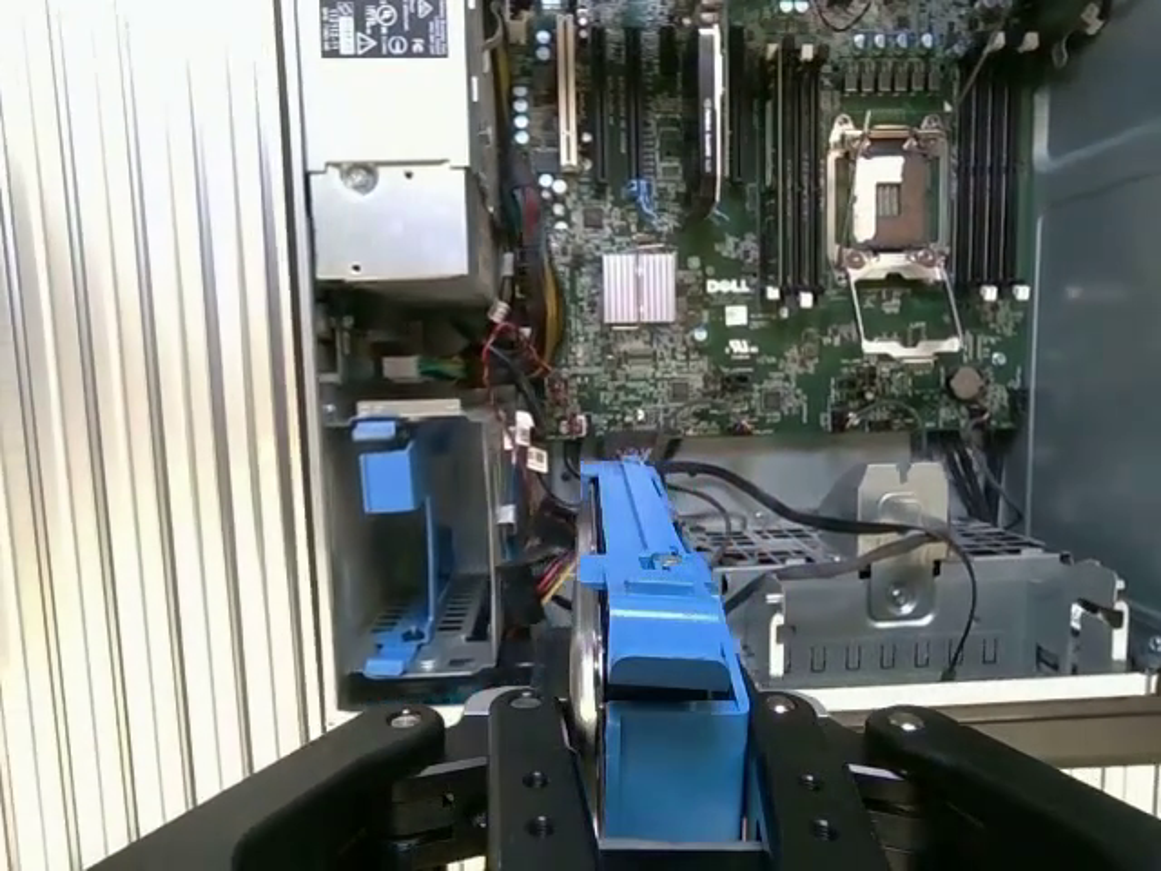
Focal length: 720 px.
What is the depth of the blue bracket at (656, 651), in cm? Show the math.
Real size ≈ 2.1 cm
Edges: (607, 657), (735, 644)
Apparent size = √((735 - 607)² + (657 - 644)²) = 129 px
Distance from the camera = focal length · real size / apparent size = 720 · 2.1 / 129 = 11.7 cm
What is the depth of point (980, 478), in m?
0.475
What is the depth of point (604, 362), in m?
0.439
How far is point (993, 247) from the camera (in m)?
0.436
